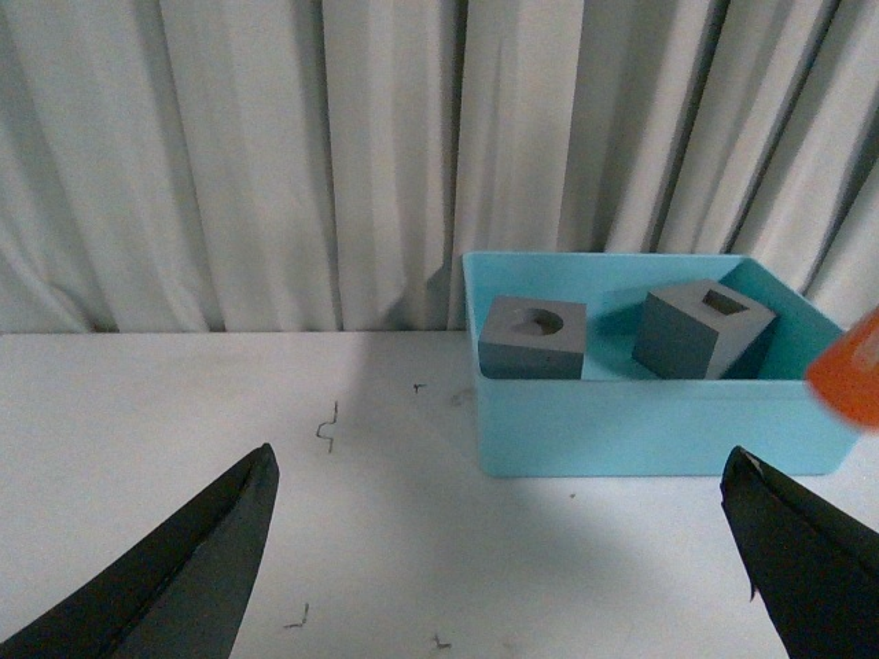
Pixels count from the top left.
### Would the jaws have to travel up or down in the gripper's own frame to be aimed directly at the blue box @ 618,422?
down

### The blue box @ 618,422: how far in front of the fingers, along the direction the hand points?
10 inches

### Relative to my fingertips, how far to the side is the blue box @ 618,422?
right 5 inches

